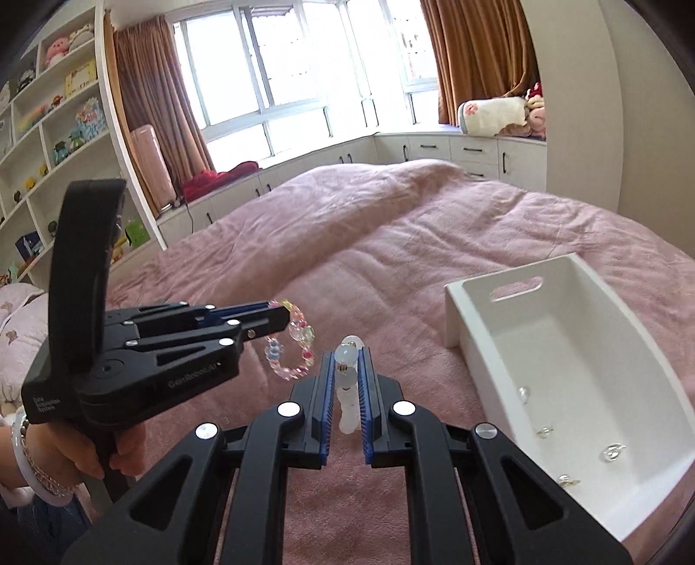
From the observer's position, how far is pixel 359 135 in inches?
77.60

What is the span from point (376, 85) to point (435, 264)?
9.209ft

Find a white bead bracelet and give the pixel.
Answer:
(347, 391)

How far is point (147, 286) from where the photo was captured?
72.0cm

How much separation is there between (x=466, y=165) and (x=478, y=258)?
1433 mm

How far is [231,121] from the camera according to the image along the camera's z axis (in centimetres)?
174.1

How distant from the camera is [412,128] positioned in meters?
1.841

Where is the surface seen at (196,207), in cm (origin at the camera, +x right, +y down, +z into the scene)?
(-89.7, -47.9, 135.2)

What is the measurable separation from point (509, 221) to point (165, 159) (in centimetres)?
198.6

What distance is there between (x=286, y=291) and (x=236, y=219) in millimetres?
652

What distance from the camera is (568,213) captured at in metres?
0.469

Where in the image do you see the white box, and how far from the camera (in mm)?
(469,330), 210 mm

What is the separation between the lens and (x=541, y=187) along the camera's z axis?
114.5 cm

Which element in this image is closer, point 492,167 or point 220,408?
point 220,408

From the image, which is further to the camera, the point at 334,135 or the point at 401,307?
the point at 334,135

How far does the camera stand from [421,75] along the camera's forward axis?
181.7cm

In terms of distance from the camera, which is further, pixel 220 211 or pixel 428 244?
pixel 220 211

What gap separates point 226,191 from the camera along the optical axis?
1438mm

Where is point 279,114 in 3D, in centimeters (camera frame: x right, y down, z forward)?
(-61.4, -155.5, 196.7)
